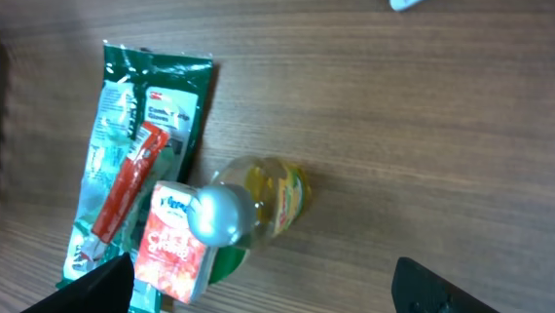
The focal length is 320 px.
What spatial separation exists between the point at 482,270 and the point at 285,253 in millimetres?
167

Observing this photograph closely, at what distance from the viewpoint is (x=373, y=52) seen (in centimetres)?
29.6

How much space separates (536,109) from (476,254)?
12.8cm

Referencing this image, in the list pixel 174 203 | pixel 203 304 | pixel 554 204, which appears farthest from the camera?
pixel 203 304

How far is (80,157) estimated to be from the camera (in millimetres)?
378

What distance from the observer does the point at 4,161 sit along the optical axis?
1.348 feet

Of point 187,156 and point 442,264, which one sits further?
point 187,156

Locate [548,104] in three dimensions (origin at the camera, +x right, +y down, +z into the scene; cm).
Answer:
(21.7, -4.1, 26.1)

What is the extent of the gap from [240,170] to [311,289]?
0.171 metres

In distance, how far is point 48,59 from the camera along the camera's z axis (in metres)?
0.398

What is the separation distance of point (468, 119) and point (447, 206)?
0.249ft

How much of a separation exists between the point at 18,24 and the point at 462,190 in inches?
22.49

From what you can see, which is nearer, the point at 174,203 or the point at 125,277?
the point at 125,277

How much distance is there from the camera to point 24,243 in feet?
1.298

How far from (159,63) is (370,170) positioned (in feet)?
0.811

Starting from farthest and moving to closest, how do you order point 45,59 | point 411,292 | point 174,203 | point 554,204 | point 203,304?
point 45,59, point 203,304, point 554,204, point 174,203, point 411,292

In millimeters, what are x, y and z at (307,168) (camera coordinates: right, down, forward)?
(28, 11, 307)

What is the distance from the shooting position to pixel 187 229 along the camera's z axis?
21.5cm

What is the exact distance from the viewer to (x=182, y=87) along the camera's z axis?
32.8cm

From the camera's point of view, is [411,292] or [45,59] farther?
[45,59]

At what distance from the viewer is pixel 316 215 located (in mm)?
303

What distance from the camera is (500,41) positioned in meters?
0.271

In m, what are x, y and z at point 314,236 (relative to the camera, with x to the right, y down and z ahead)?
(0.034, 0.076, 0.303)
